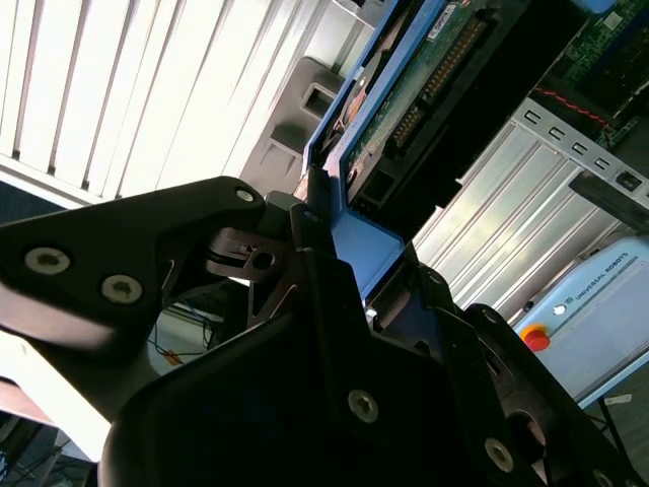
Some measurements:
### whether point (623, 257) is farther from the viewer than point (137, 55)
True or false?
True

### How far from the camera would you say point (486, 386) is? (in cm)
8.6 cm

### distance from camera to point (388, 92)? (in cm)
14.5 cm

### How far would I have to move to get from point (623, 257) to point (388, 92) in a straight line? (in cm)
47.7 cm

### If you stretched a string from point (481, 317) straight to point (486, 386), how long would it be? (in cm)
3.9 cm

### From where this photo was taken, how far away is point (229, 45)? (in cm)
39.9 cm

